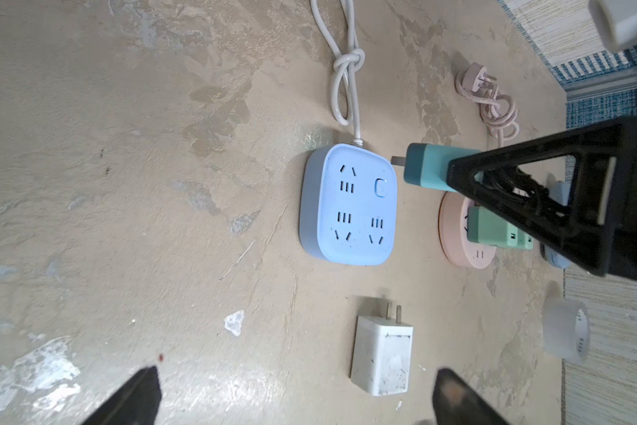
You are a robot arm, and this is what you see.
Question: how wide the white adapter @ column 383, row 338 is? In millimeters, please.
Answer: The white adapter @ column 383, row 338: about 57 mm.

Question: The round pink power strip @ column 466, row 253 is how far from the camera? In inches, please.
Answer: Roughly 14.9 in from the viewpoint.

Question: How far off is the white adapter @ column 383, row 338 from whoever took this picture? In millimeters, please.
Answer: The camera is 284 mm from the white adapter @ column 383, row 338.

